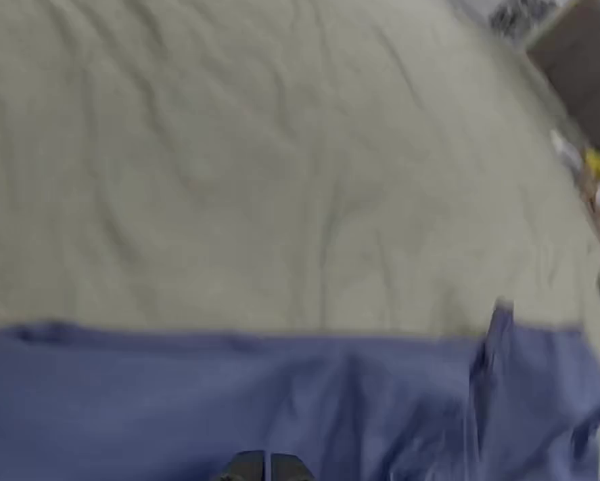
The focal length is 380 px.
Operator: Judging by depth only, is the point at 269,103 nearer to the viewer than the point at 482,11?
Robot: yes
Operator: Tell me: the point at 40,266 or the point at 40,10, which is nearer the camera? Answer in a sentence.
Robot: Of the two, the point at 40,266 and the point at 40,10, the one nearest the camera is the point at 40,266.
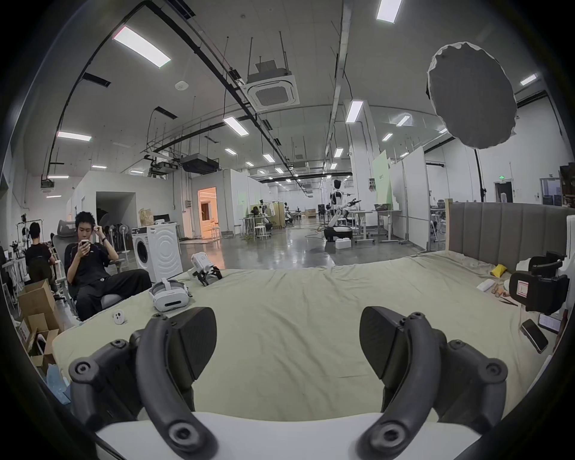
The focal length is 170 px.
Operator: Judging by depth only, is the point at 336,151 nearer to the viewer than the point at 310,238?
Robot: no
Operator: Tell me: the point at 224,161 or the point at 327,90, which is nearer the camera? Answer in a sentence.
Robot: Of the two, the point at 224,161 and the point at 327,90, the one nearest the camera is the point at 327,90.
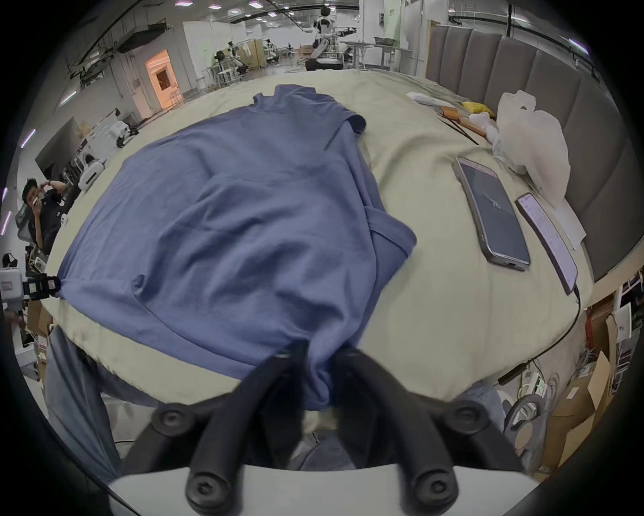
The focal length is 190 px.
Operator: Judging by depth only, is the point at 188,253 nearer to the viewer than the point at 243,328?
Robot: no
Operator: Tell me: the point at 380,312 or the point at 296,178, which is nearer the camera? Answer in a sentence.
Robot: Of the two, the point at 380,312 and the point at 296,178, the one nearest the camera is the point at 380,312.
